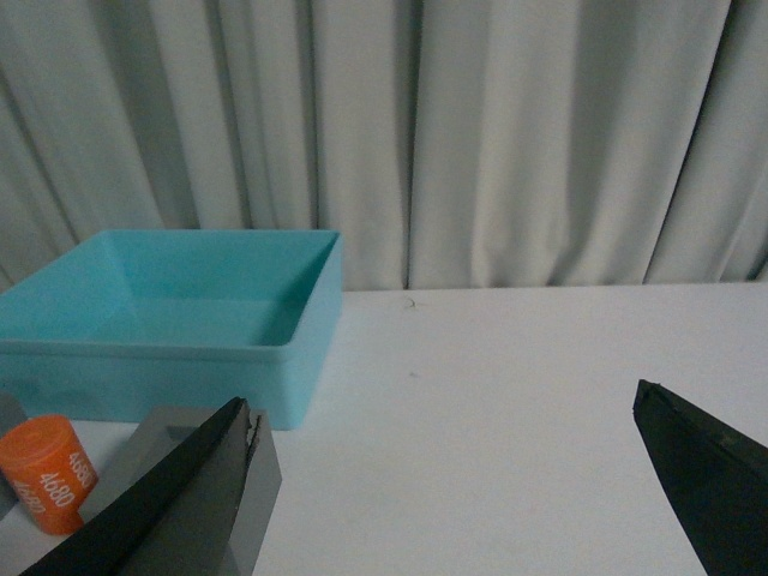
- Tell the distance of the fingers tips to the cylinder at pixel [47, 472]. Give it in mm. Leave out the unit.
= 350
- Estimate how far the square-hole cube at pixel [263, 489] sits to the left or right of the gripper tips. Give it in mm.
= left: 99
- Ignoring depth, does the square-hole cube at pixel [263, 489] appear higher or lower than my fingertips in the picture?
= lower
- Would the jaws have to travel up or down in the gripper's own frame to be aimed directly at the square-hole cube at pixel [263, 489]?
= down
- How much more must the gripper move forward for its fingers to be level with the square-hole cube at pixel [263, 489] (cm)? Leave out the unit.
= 16
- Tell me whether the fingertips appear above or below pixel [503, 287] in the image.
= below
